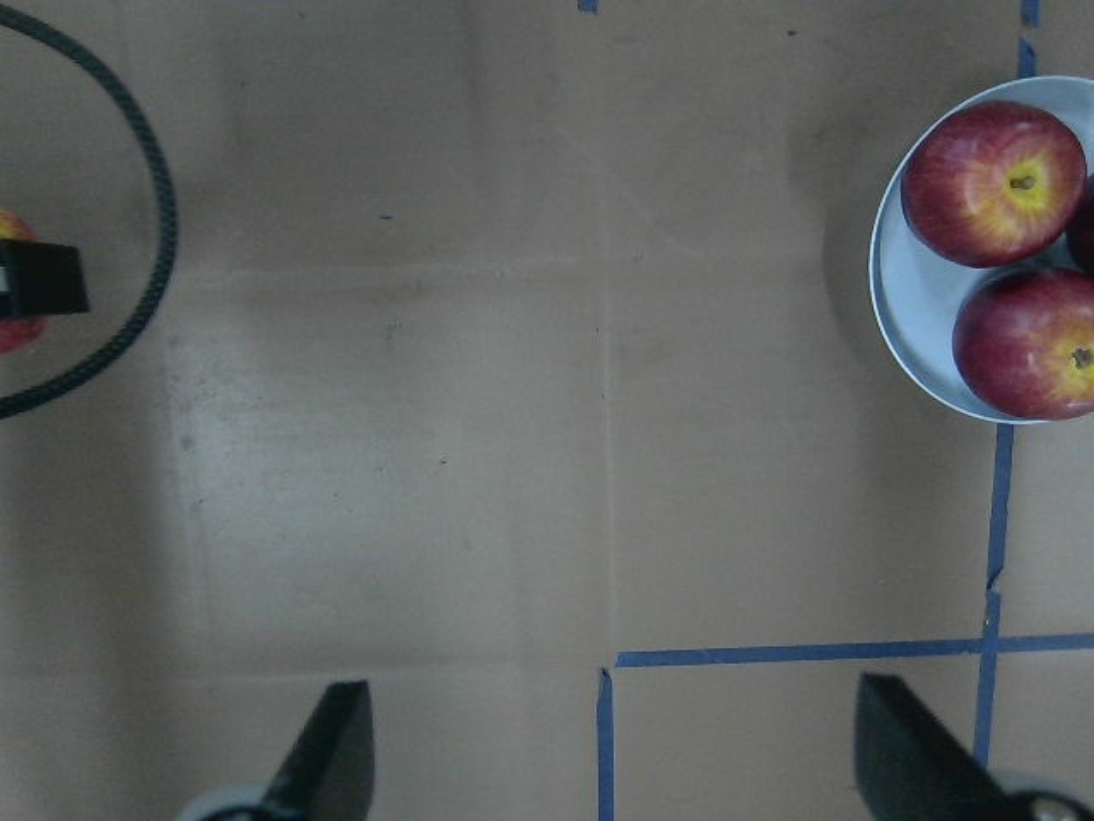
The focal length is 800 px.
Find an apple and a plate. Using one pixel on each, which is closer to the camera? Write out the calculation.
Apple: at (994, 183), depth ≈ 36.6 cm
Plate: at (920, 289), depth ≈ 43.7 cm
Depths: 36.6 < 43.7
Answer: apple
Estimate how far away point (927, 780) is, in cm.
11.7
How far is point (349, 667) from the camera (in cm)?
48.3
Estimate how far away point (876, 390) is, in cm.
45.5
